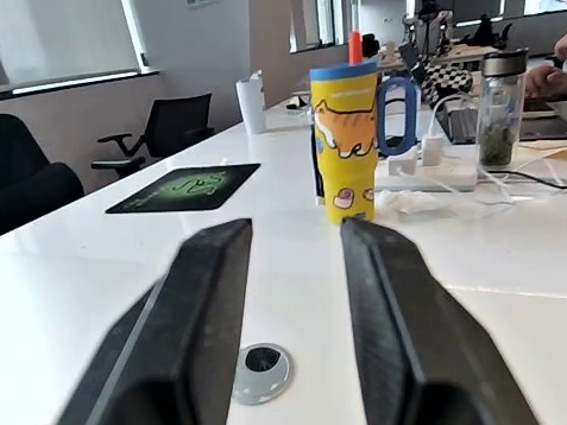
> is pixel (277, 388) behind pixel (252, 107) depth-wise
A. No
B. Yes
A.
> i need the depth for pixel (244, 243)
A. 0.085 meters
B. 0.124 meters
A.
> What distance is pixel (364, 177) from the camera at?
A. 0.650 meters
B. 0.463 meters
B.
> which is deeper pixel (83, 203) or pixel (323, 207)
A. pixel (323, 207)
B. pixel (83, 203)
B.
